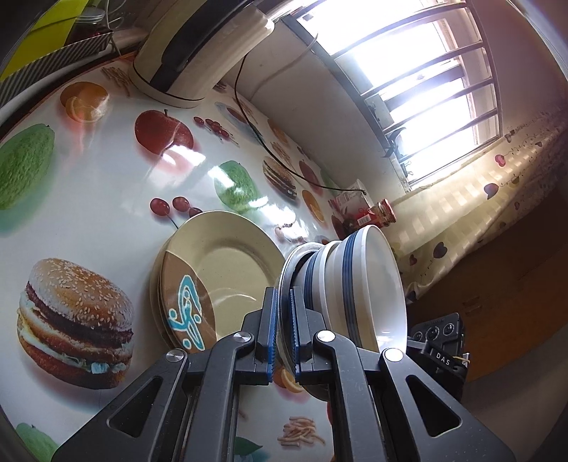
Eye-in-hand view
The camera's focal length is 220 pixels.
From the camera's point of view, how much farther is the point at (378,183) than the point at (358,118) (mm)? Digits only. 199
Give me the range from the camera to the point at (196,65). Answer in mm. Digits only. 195
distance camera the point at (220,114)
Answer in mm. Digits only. 328
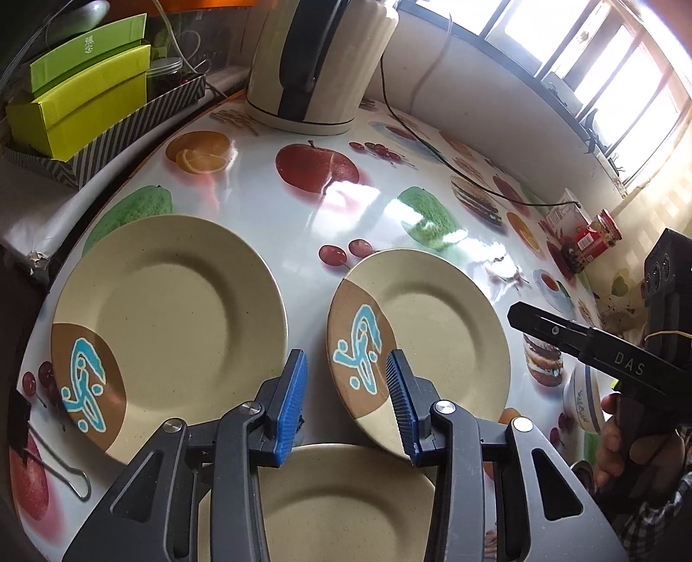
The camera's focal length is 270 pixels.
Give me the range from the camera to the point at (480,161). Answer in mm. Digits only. 424
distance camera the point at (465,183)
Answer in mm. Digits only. 334
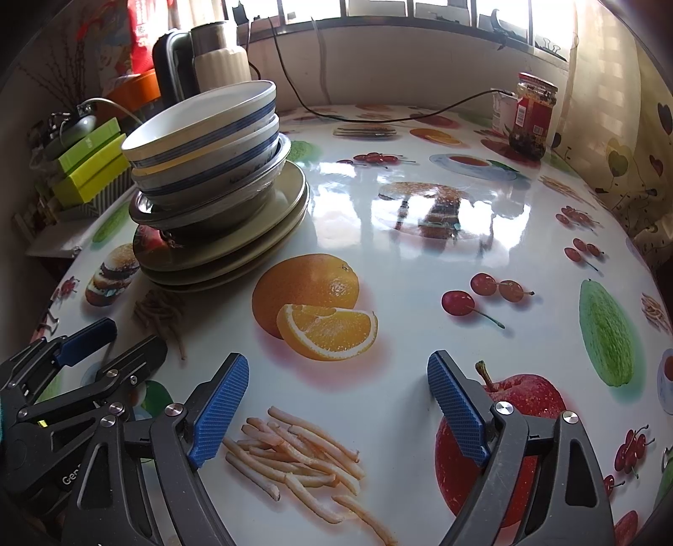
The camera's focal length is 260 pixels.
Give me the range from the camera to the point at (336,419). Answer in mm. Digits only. 108
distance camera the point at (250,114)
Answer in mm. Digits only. 113
